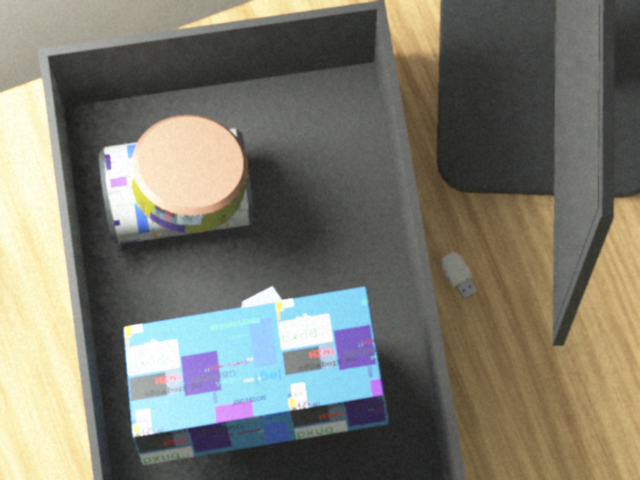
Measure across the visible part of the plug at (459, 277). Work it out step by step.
Real size ≈ 3.6 cm
Endpoints: (447, 256), (470, 295)
Size in the image = √((470 − 447)² + (295 − 256)²) = 45 px
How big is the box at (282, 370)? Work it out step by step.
Real size ≈ 17.7 cm
Endpoints: (130, 396), (377, 355)
Size in the image = √((377 − 130)² + (396 − 355)²) = 250 px
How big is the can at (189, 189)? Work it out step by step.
Real size ≈ 8.8 cm
Endpoints: (189, 115), (189, 232)
Size in the image = 232 − 115 = 117 px
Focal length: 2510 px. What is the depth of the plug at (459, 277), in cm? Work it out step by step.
Depth = focal length × real size / size in the image = 2510 × 3.6 / 45 = 200.8 cm
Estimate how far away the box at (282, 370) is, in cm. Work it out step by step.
Depth = focal length × real size / size in the image = 2510 × 17.7 / 250 = 177.7 cm
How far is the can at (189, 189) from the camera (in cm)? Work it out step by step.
Depth = focal length × real size / size in the image = 2510 × 8.8 / 117 = 188.8 cm
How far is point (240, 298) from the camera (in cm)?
192.6
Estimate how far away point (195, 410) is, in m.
1.761
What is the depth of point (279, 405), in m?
1.755
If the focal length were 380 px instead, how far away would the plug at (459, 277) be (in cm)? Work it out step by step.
Depth = focal length × real size / size in the image = 380 × 3.6 / 45 = 30.4 cm
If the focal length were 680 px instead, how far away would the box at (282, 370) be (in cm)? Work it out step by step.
Depth = focal length × real size / size in the image = 680 × 17.7 / 250 = 48.1 cm
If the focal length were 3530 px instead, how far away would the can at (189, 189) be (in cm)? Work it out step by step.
Depth = focal length × real size / size in the image = 3530 × 8.8 / 117 = 265.5 cm
